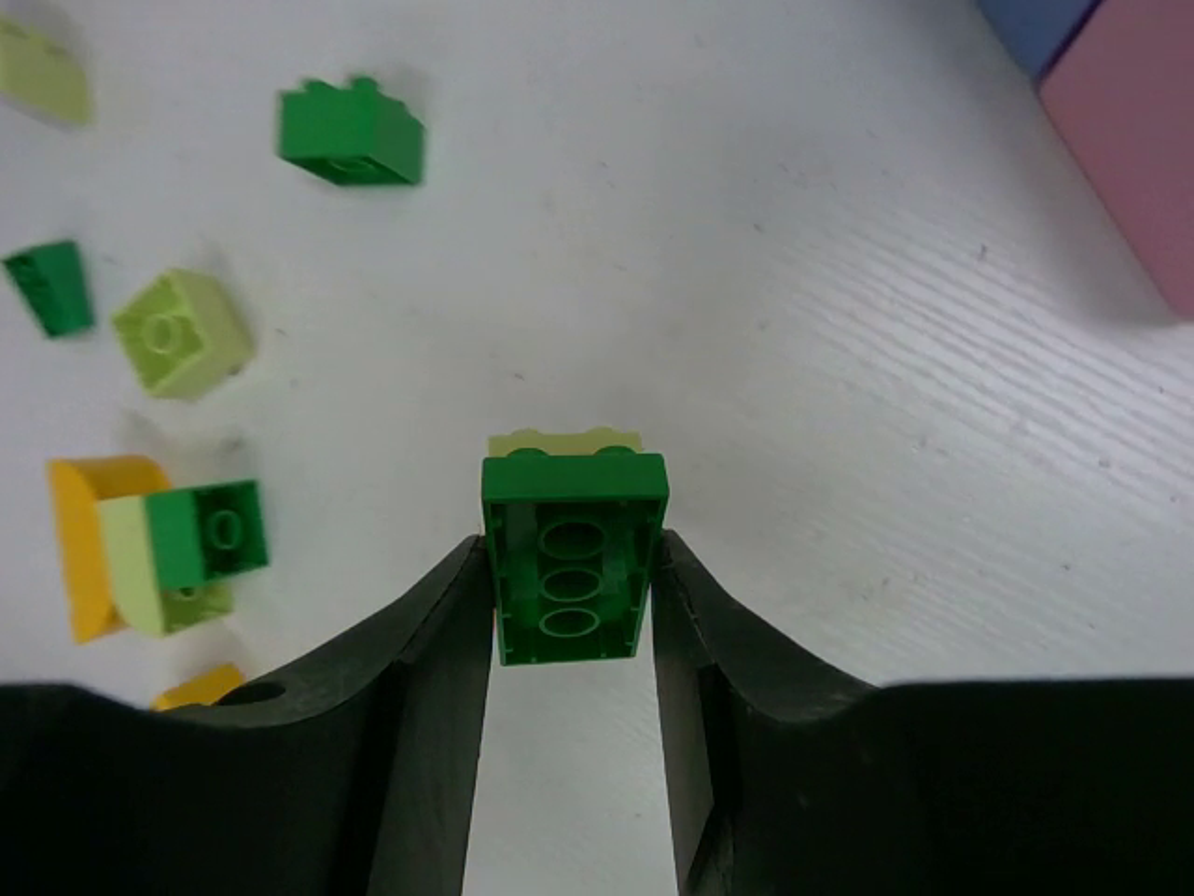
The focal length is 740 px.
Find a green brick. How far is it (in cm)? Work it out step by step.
Pixel: (206, 531)
Edge pixels: (199, 487), (214, 579)
Span in the image = √((214 - 199)² + (579 - 487)²) = 93 px
Physical span ≈ 3.1 cm
Depth = focal length · physical span / span in the image = 740 · 3.1 / 93 = 24.7 cm
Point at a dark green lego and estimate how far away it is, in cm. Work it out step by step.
Pixel: (359, 139)
Edge pixels: (280, 131), (422, 131)
Span in the image = 422 - 280 = 142 px
Physical span ≈ 4.2 cm
Depth = focal length · physical span / span in the image = 740 · 4.2 / 142 = 21.9 cm
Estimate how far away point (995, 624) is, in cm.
20.0
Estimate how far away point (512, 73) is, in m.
0.227
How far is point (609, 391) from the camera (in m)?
0.225
